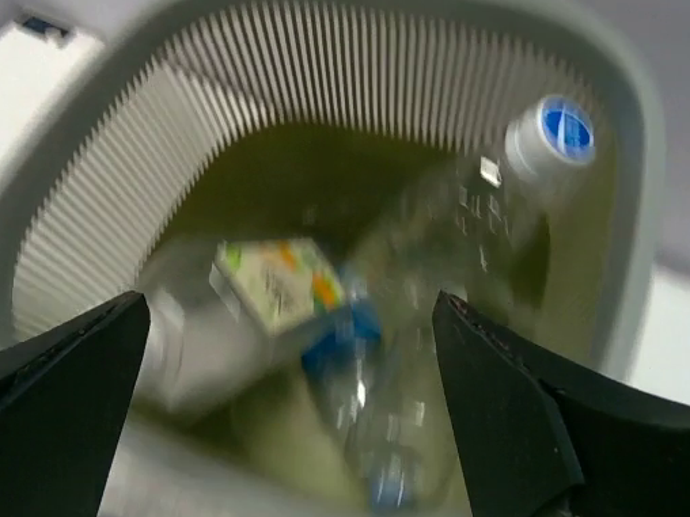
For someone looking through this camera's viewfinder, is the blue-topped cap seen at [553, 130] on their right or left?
right
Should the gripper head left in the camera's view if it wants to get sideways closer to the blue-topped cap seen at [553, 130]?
no
